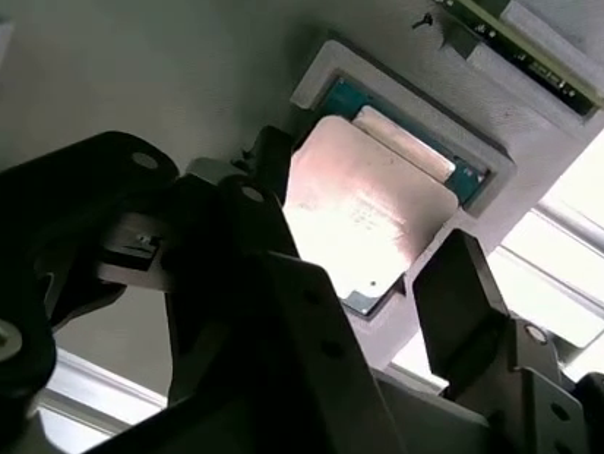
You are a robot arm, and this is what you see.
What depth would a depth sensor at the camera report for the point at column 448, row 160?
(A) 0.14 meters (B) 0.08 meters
A
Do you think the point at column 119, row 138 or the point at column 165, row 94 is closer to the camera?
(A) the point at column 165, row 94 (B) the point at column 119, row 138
B
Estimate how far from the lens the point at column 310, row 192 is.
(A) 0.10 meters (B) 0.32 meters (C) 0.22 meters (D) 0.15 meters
D
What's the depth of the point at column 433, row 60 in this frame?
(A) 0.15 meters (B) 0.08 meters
A
